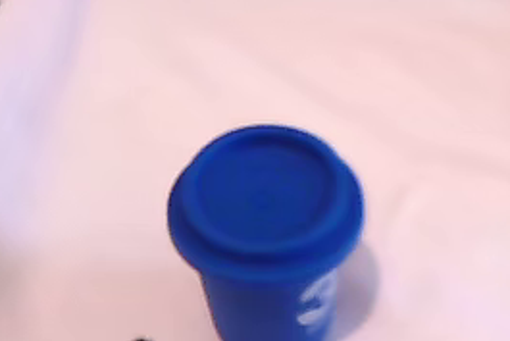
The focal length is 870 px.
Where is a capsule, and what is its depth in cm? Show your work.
Location: (268, 241)
Edges: (201, 278), (363, 197)
Apparent span = √((363 - 201)² + (278 - 197)²) = 181 px
Physical span ≈ 2.9 cm
Distance = focal length · physical span / apparent span = 870 · 2.9 / 181 = 13.9 cm
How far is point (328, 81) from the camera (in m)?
0.236
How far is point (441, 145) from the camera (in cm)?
21.9
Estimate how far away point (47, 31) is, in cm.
24.4
